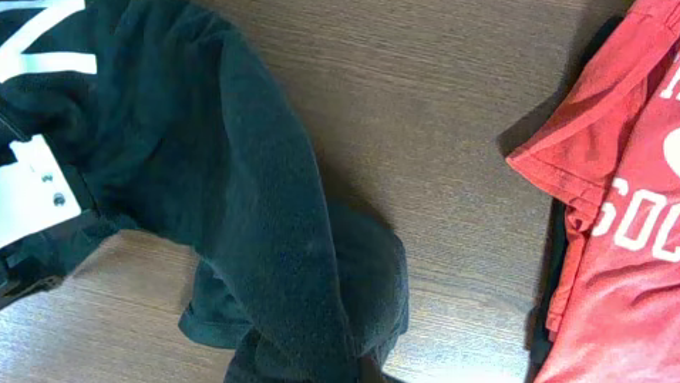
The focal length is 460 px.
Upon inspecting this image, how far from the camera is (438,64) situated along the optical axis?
0.417 metres

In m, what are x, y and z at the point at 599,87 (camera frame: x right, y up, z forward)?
(0.216, 0.086, 0.383)

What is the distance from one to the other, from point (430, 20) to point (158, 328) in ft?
1.217

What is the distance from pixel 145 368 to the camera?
0.416 m

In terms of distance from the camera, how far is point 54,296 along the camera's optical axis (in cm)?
41.9

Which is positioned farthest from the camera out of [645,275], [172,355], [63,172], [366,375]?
[172,355]

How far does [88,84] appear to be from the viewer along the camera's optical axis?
1.224 ft

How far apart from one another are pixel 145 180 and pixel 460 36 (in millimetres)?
302

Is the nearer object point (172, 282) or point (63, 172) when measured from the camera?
point (63, 172)

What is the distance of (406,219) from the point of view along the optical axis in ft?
1.357

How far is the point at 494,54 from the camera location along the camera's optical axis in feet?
1.365

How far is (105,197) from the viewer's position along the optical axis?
1.290 ft

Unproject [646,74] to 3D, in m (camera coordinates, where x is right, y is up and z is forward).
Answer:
(0.250, 0.095, 0.375)

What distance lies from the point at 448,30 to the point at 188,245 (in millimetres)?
304

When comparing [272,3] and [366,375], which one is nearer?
[366,375]

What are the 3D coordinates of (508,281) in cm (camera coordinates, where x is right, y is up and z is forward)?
(15.2, -8.1, 41.0)

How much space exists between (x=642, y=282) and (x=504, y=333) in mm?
121

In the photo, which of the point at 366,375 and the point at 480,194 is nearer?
the point at 366,375

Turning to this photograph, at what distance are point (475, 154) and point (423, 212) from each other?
7.0cm

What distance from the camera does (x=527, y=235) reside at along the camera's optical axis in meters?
0.411

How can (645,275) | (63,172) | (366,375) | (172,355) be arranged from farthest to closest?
(172,355), (645,275), (63,172), (366,375)

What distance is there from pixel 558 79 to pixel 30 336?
0.534m

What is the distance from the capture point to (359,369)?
0.083 m
